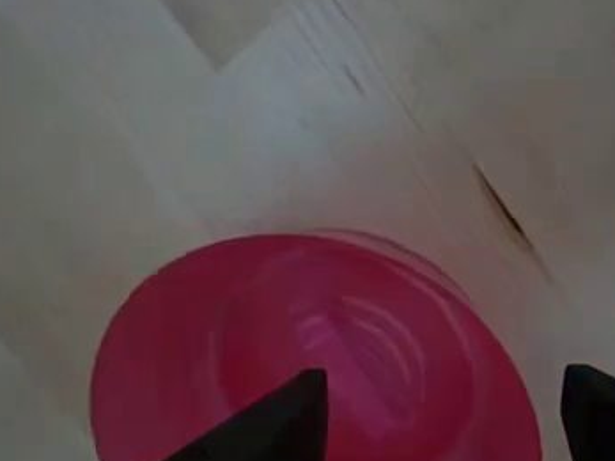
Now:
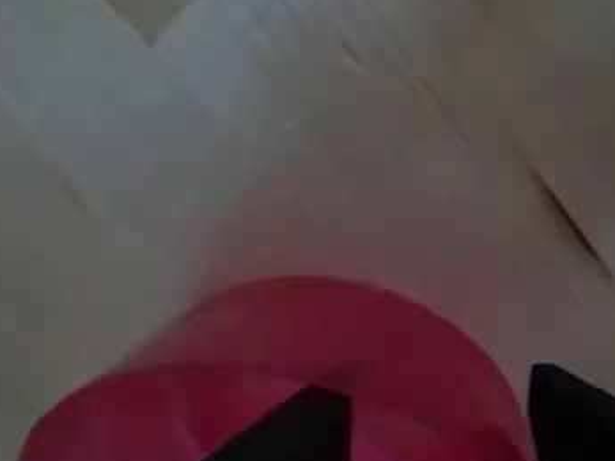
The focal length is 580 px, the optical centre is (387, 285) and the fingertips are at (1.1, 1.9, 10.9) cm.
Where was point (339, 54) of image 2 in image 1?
[342, 76]
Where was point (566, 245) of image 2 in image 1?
[498, 221]
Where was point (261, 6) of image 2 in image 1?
[295, 46]
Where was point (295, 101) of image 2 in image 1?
[311, 110]
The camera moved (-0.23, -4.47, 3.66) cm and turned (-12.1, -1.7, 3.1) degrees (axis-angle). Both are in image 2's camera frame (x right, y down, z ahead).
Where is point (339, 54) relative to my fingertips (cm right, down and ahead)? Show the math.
Same point in image 1: (342, 76)
Lens distortion: small
With the camera's turn undone = (342, 76) rotated by (12.1, 1.7, -3.1) degrees = (339, -73)
Disparity in y = -73 - 54 = -127 px
Pixels from centre = -73 - 285 = -358 px
Depth = (focal length * move down - pixels from centre * move ahead) / disparity = (580 * (-4.47) - (-358) * 3.66) / (-127) = (-2592.6 - (-1310.28)) / (-127) = -1282.32 / (-127) = 10.1 cm
Right of the camera = (x - centre x) * depth / focal length = (339 - 387) * 10.1 / 580 = -0.8 cm
Down from the camera = (y - centre y) * depth / focal length = (54 - 285) * 10.1 / 580 = -4.0 cm
From the fingertips = (right, down, depth) - fingertips = (-0.8, -4.0, 10.1) - (1.1, 1.9, 10.9) = (-1.9, -5.9, -0.8) cm
Between the fingers? no
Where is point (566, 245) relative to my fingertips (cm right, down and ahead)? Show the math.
Same point in image 1: (498, 221)
Lens distortion: small
With the camera's turn undone = (498, 221) rotated by (12.1, 1.7, -3.1) degrees = (515, 84)
Disparity in y = 84 - 245 = -161 px
Pixels from centre = 84 - 285 = -201 px
Depth = (focal length * move down - pixels from centre * move ahead) / disparity = (580 * (-4.47) - (-201) * 3.66) / (-161) = (-2592.6 - (-735.66)) / (-161) = -1856.94 / (-161) = 11.5 cm
Right of the camera = (x - centre x) * depth / focal length = (566 - 387) * 11.5 / 580 = 3.5 cm
Down from the camera = (y - centre y) * depth / focal length = (245 - 285) * 11.5 / 580 = -0.8 cm
From the fingertips = (right, down, depth) - fingertips = (3.5, -0.8, 11.5) - (1.1, 1.9, 10.9) = (2.4, -2.7, 0.6) cm
Between the fingers? no
